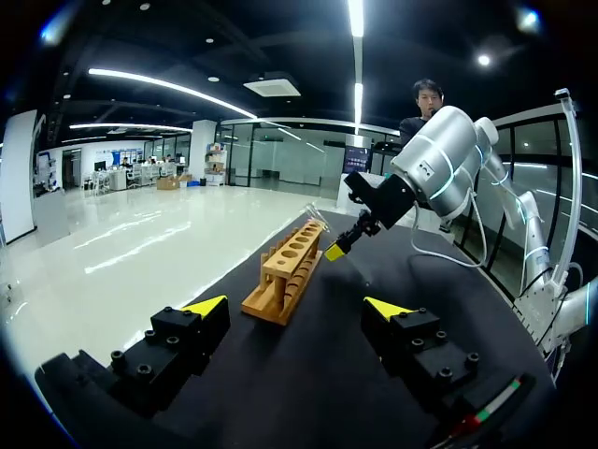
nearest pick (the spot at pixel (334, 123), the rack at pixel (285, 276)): the rack at pixel (285, 276)
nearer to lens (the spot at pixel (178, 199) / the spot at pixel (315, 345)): the spot at pixel (315, 345)
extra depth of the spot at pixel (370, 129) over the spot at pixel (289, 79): 193 cm
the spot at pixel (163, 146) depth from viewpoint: 540 cm
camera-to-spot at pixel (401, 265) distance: 47 cm
